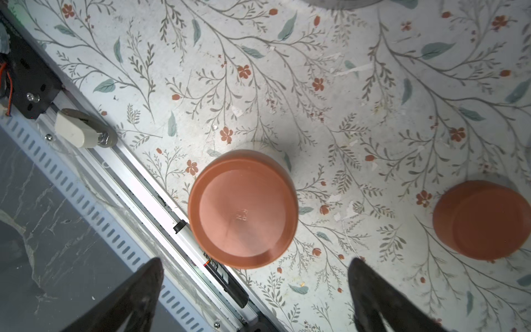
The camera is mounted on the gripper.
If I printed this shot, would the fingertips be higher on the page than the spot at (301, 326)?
Yes.
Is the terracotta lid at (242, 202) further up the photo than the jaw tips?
Yes.
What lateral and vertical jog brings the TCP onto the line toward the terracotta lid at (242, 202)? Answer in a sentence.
Lining the jaws up with the terracotta lid at (242, 202) requires a translation of 11 mm left and 9 mm up.
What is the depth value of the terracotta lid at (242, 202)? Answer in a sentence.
The camera's distance to the terracotta lid at (242, 202) comes out to 127 mm.
